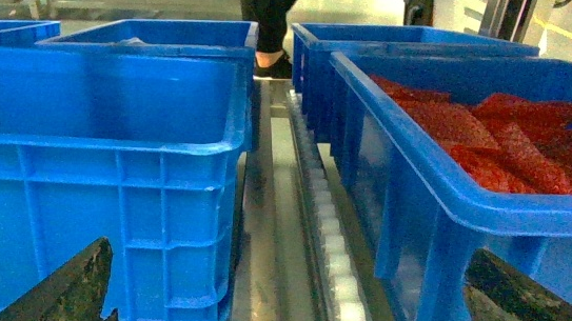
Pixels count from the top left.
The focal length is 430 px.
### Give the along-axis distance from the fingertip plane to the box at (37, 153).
6.1 inches

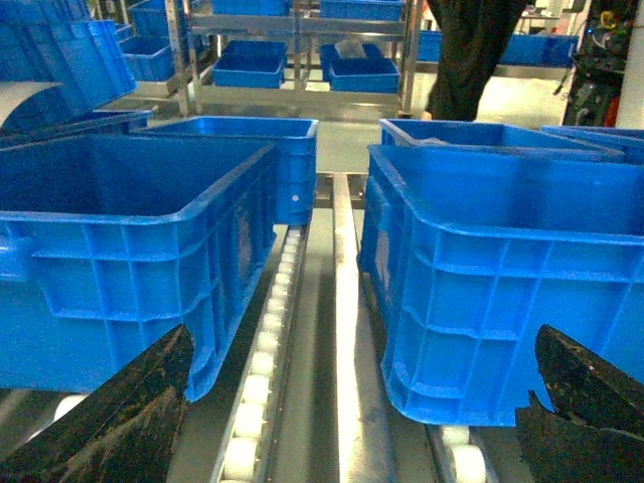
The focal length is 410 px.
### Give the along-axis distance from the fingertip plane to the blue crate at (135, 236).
6.3 inches

